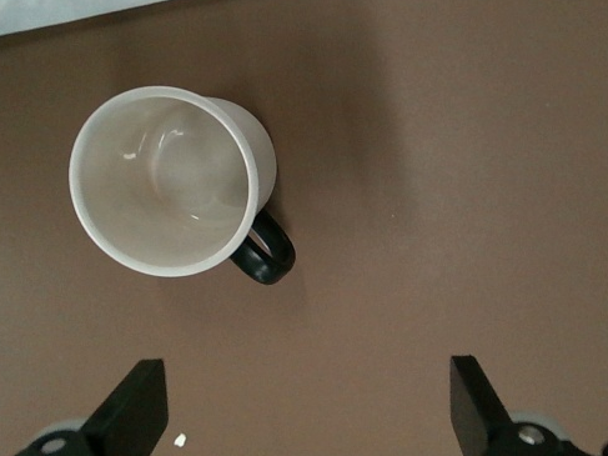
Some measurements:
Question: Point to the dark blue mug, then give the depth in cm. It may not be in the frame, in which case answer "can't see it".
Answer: can't see it

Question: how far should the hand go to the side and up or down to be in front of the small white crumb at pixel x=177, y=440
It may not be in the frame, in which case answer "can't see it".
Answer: Depth aside, aligning with the small white crumb at pixel x=177, y=440 needs a move of 10.7 cm to the left and 14.6 cm down.

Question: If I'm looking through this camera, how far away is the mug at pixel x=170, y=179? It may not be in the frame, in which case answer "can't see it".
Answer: The estimated depth of the mug at pixel x=170, y=179 from the camera is 32.3 cm.

